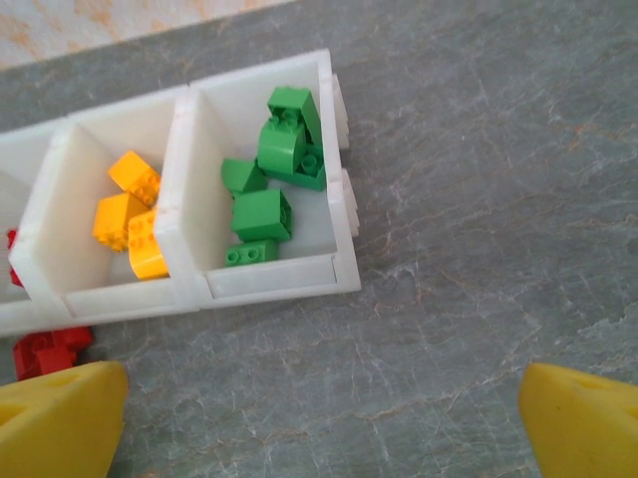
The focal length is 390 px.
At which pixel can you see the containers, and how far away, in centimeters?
[184,199], 27.0 centimeters

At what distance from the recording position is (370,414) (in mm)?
251

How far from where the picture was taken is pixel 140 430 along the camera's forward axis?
0.930 feet

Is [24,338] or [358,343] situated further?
[24,338]

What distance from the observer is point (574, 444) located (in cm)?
7.5

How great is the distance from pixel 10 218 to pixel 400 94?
1.330 ft

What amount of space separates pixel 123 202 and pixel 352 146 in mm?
210

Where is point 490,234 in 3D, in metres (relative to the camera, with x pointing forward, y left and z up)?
(0.285, -0.123, 0.001)

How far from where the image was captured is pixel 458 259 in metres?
0.283

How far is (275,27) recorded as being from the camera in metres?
0.465

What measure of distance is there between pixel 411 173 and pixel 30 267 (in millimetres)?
302

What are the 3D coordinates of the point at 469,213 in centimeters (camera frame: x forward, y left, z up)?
(29.7, -11.1, 1.7)

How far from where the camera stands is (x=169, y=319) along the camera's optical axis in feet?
1.050

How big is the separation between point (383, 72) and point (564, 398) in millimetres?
366

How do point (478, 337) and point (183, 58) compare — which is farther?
point (183, 58)

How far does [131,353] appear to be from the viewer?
31.5cm

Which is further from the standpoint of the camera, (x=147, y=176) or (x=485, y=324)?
(x=147, y=176)

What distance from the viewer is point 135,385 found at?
0.300m
